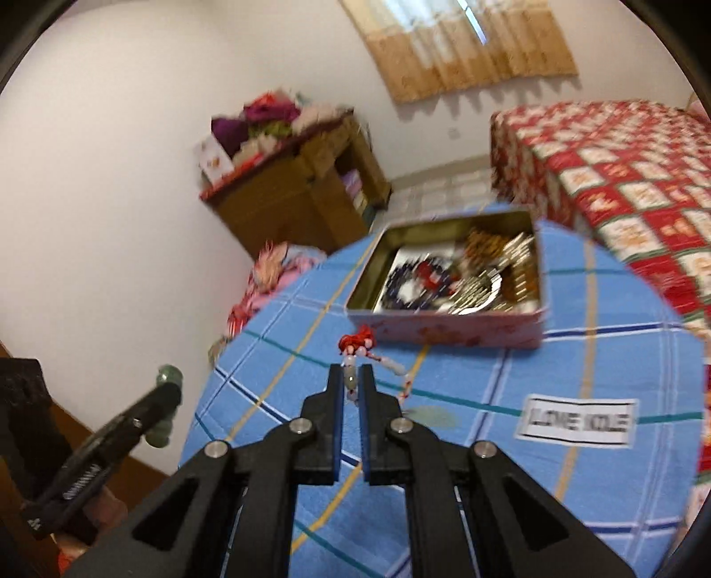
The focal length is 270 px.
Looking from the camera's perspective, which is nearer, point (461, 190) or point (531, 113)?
point (531, 113)

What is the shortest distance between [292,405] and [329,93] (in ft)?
7.231

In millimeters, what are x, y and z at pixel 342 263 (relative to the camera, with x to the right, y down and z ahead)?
(-8, -63, 431)

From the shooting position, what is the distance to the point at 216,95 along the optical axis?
1262 mm

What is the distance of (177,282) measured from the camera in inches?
42.91

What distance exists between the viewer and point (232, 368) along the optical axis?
369 mm

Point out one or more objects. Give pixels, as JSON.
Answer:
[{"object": "white label", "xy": [578, 419]}]

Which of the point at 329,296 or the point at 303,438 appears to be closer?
the point at 303,438

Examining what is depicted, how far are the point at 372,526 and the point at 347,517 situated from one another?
23 millimetres

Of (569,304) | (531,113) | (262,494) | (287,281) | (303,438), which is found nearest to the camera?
(262,494)

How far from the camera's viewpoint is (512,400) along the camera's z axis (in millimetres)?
176

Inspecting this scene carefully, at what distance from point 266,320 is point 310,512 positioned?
0.973 ft

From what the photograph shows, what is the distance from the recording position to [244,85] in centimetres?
147.1

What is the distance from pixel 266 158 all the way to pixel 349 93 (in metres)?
1.200

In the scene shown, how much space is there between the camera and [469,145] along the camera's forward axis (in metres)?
1.692

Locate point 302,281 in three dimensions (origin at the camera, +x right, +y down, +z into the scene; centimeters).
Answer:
(-7.4, -3.7, 44.8)

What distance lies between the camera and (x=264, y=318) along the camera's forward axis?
0.425 m

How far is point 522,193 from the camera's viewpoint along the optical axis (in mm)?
787
